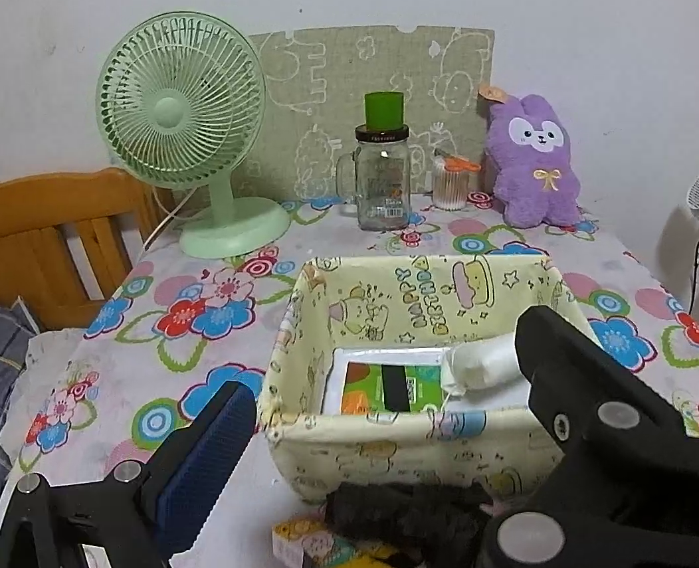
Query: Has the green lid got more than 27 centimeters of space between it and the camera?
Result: Yes.
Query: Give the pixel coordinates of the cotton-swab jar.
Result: (452, 187)
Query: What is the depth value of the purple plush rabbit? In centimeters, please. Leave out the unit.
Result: 51.7
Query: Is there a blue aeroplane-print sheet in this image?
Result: No.
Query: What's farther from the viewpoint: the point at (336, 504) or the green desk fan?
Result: green desk fan
